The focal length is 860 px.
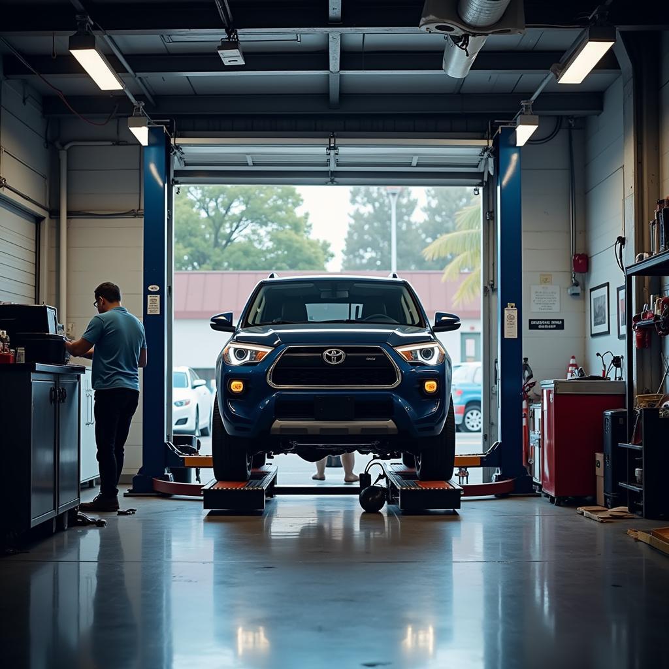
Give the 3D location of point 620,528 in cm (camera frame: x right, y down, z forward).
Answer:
(210, 143, 634)

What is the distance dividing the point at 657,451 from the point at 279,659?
4.62m

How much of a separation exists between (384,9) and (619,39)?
2.42 m

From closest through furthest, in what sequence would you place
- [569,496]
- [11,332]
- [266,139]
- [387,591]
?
1. [387,591]
2. [11,332]
3. [569,496]
4. [266,139]

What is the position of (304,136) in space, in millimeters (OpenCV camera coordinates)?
(-336, -2232, 9719)

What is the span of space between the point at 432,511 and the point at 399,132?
464 centimetres

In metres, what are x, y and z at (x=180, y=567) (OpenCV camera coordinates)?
(-0.85, 1.29, 4.77)

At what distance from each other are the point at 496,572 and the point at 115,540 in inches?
102

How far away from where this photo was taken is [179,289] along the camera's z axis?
27719 mm

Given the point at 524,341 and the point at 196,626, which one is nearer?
the point at 196,626

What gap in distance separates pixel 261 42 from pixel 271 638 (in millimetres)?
6586

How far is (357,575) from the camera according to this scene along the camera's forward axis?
4500mm

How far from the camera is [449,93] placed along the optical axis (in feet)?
32.0

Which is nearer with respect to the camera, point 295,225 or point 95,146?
point 95,146

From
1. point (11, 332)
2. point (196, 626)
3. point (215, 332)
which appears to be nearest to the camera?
point (196, 626)

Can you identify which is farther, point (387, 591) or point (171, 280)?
point (171, 280)

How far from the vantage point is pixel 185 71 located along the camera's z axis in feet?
28.8

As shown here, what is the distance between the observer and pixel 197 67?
346 inches

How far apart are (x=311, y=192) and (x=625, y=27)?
1358 inches

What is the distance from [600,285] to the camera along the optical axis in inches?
389

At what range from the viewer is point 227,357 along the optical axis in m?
6.40

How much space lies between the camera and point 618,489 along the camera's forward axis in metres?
7.29

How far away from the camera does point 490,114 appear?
999cm
